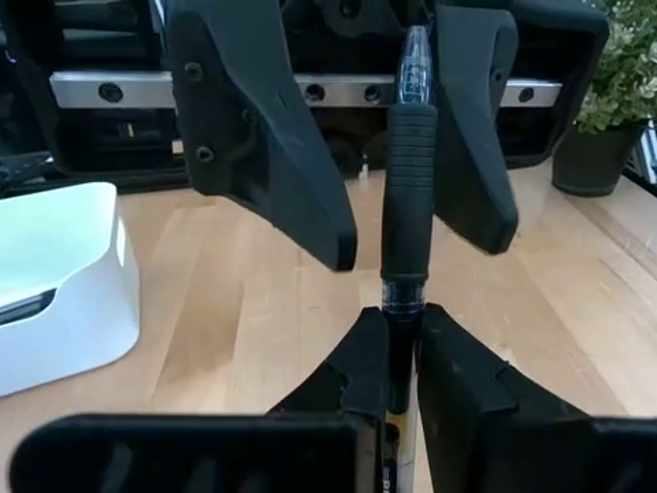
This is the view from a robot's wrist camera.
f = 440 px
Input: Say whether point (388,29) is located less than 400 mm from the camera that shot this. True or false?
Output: true
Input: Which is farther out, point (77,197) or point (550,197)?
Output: The more distant is point (550,197).
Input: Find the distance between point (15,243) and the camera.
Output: About 370 mm from the camera.
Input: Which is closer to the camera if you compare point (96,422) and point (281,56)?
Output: point (96,422)
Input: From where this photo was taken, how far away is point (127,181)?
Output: About 552 mm from the camera.
